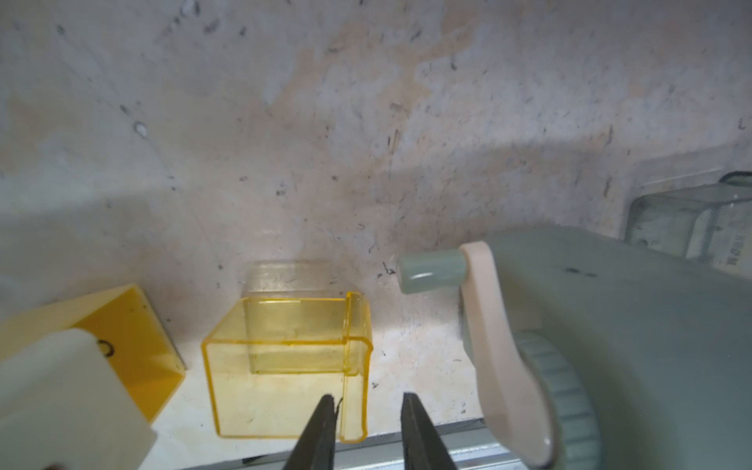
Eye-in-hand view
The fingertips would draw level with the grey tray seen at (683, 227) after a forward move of 4.9 cm.
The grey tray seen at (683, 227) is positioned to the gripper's right.
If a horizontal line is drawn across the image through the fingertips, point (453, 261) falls above it.
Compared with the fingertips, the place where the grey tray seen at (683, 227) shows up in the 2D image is higher.
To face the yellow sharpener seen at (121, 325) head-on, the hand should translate 9.4 cm left and 1.9 cm up.
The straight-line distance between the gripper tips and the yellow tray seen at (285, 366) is 5.2 cm.
